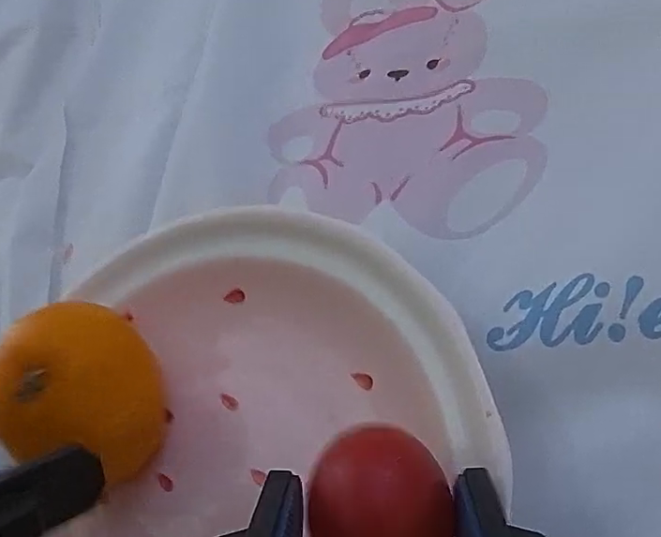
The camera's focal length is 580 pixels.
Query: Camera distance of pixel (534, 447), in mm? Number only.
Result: 132
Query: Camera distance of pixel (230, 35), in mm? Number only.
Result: 281
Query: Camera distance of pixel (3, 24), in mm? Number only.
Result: 353
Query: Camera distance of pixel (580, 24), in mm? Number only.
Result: 188
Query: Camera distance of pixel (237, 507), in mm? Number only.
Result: 168
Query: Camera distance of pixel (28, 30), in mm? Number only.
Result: 355
